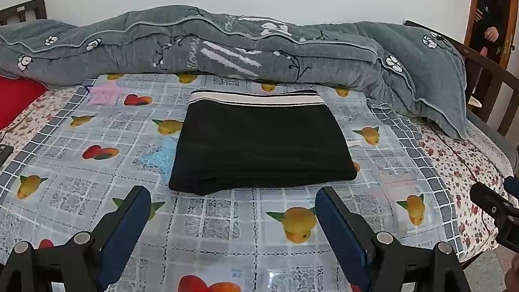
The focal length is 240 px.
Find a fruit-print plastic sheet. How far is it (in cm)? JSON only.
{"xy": [221, 227], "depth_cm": 31.8}
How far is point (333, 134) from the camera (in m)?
0.460
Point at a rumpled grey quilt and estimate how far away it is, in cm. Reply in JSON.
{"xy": [221, 54], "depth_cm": 66.4}
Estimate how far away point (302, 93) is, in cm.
55.8
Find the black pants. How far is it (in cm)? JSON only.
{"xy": [260, 145], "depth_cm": 43.3}
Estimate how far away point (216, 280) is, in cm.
26.3
